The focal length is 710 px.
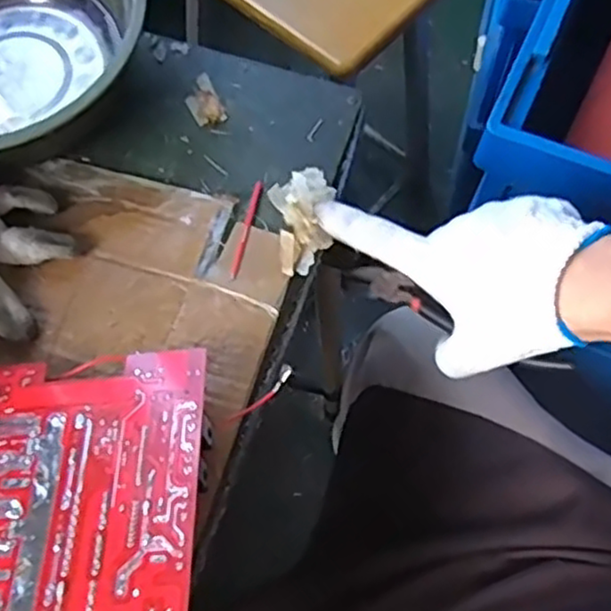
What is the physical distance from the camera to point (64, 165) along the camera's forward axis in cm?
45.7

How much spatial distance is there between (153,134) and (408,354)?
300 mm

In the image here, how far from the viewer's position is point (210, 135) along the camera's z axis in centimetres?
47.0

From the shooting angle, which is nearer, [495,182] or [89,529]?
[89,529]

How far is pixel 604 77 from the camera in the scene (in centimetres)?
67.9

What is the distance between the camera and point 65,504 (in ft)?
1.092

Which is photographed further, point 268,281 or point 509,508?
point 509,508

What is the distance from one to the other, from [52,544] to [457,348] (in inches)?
9.54

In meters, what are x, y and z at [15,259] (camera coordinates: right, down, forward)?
(-0.168, -0.025, 0.418)

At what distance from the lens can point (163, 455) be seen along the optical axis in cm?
34.1

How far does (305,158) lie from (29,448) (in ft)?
0.793

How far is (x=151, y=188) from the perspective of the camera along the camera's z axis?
17.79 inches

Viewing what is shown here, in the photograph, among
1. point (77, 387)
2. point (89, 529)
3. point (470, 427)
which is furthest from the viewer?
point (470, 427)

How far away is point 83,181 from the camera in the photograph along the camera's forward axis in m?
0.454

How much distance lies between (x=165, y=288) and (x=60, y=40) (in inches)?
7.55

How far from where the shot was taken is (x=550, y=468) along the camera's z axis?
0.540m

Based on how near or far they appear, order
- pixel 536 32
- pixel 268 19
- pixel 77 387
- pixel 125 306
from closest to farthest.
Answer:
pixel 77 387, pixel 125 306, pixel 536 32, pixel 268 19

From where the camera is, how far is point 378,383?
2.232 ft

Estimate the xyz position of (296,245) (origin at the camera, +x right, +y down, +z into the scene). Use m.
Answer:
(-0.006, -0.035, 0.432)

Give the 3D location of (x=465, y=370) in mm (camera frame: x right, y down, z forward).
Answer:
(94, 39, 414)

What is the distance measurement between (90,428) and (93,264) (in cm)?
11.6

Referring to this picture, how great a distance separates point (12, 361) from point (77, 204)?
10.6 centimetres
